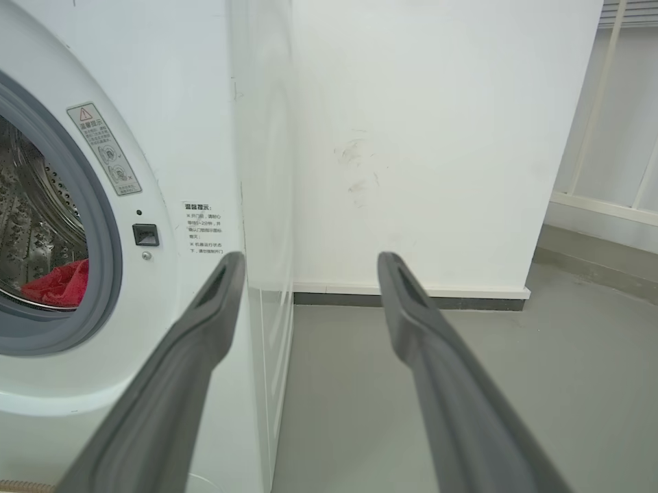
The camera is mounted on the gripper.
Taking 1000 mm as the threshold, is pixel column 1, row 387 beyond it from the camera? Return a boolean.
False

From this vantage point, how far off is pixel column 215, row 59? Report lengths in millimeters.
~236 mm.

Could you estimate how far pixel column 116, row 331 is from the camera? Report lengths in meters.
~0.369 m.

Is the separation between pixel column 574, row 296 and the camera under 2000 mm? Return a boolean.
True

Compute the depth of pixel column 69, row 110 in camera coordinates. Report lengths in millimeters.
~267 mm.

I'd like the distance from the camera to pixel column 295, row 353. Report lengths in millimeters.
~870 mm.

